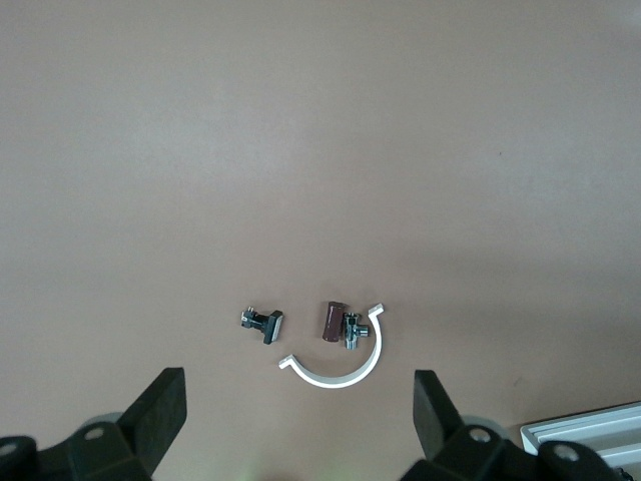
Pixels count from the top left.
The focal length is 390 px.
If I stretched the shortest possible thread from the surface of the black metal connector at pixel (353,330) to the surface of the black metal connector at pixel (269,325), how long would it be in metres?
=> 0.10m
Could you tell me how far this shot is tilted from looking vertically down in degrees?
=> 7°
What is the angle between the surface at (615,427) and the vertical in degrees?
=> 88°
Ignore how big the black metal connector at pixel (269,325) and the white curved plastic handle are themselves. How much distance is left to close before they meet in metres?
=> 0.04m
